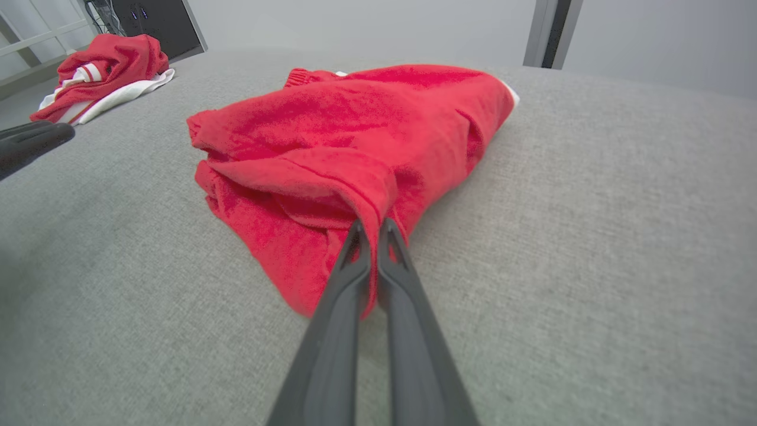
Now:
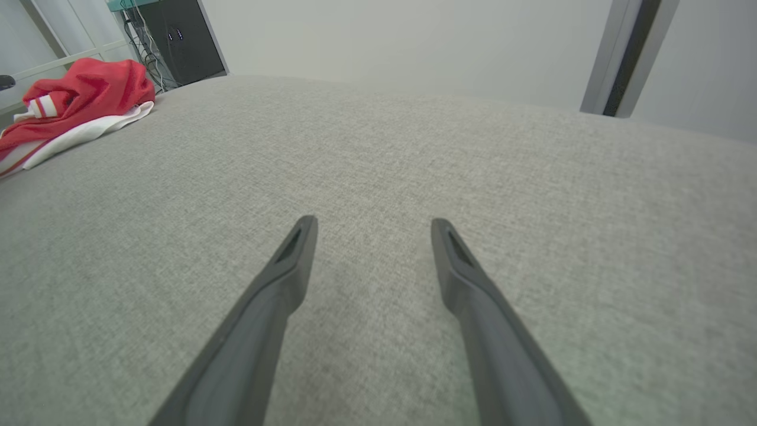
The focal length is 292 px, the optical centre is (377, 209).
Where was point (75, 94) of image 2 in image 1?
[115, 63]
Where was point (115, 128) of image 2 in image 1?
[149, 90]
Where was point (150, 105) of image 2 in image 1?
[172, 72]
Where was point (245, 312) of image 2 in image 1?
on the gripper
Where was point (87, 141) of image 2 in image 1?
[129, 100]
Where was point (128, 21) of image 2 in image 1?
[88, 1]
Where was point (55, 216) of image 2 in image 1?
[144, 143]
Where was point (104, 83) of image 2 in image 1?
[135, 53]
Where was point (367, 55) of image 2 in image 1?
[343, 28]
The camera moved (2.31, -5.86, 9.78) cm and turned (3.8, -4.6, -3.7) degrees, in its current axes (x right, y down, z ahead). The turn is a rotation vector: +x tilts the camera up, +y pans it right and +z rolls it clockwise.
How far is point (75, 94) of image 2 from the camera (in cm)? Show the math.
Same point in image 1: (115, 63)
Lens distortion: too large to triangulate
Estimated depth ~ 27.6 cm
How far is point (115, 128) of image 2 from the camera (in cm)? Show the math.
Same point in image 1: (149, 90)
Lens distortion: too large to triangulate
Estimated depth ~ 29.1 cm
